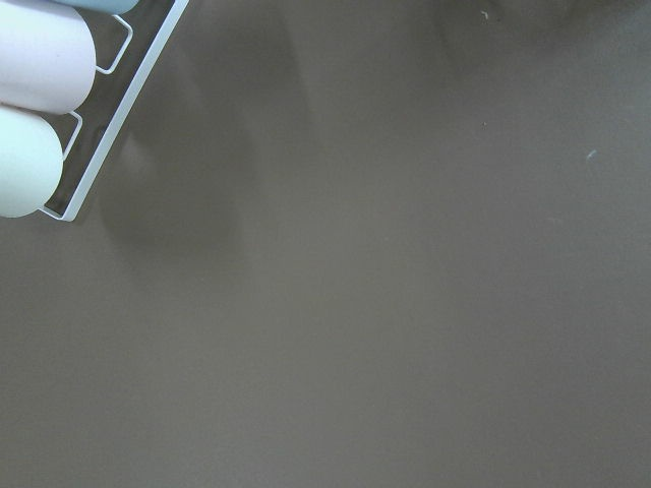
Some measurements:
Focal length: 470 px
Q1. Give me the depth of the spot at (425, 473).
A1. 363mm.

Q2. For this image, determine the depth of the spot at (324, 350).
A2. 377mm.

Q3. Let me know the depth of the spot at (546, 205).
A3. 362mm.

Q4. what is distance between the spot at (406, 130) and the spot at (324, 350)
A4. 187mm.

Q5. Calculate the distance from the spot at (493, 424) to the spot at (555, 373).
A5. 60mm.

